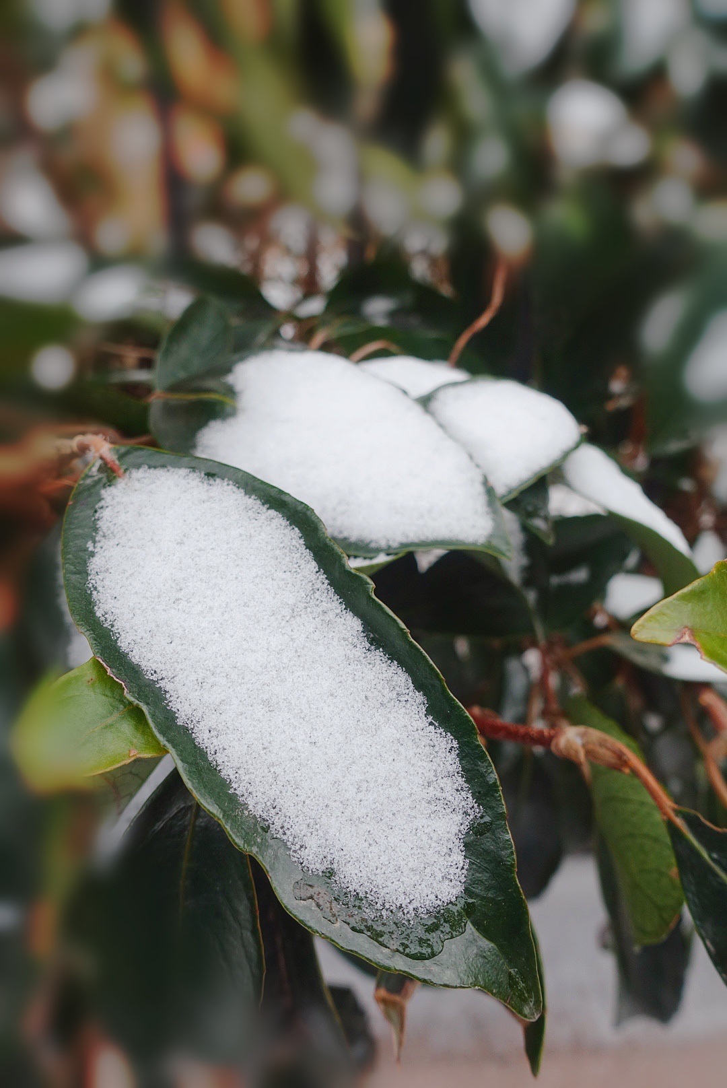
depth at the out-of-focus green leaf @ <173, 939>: 0.14 meters
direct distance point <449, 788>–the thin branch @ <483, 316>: 0.13 meters
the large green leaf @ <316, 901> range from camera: 0.10 meters
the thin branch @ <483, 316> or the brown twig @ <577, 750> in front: The brown twig
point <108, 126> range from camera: 0.28 meters
